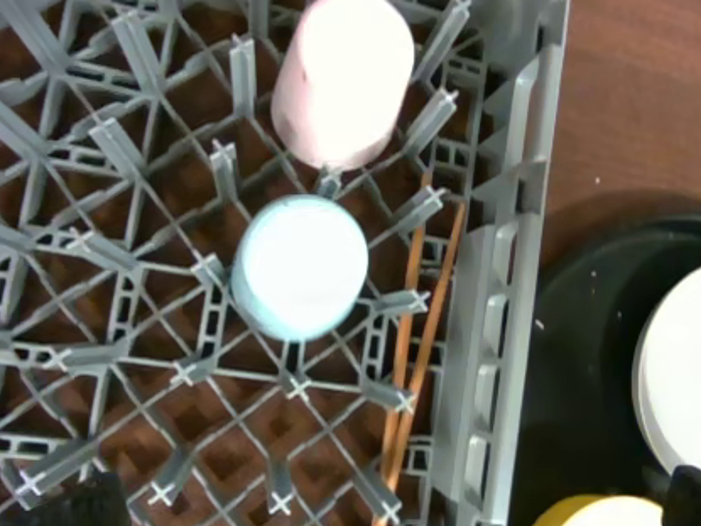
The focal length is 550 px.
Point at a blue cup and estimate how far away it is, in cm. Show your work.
Position in the image: (301, 268)
Edges: (241, 244), (360, 292)
Size in the image = sqrt((360 - 241)**2 + (292 - 244)**2) = 128 px
Physical size ~ 5.8 cm
Depth = focal length * physical size / size in the image = 550 * 5.8 / 128 = 24.9 cm
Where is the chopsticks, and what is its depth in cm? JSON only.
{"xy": [424, 361], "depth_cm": 34.9}
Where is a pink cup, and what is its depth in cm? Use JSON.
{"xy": [345, 70], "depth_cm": 25.8}
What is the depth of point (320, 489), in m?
0.35
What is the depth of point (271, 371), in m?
0.34
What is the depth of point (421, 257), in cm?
36.1
